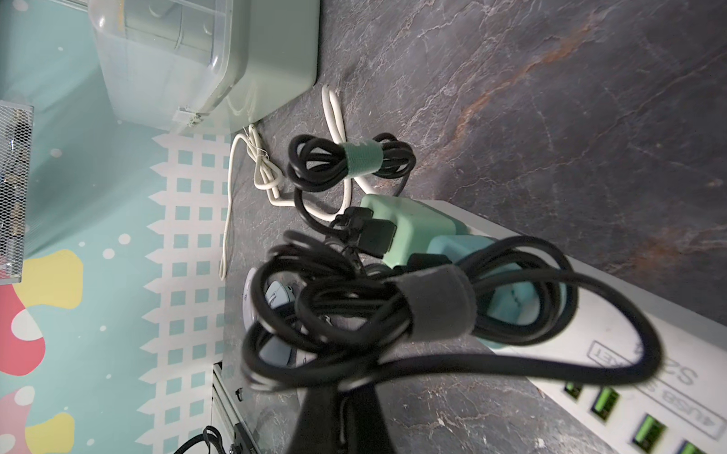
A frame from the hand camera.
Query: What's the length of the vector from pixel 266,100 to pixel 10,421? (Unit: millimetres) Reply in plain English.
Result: It comes to 709 mm.
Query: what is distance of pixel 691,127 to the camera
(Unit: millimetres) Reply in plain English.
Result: Roughly 131 mm.
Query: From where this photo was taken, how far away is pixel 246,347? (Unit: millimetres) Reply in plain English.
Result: That's 75 mm.
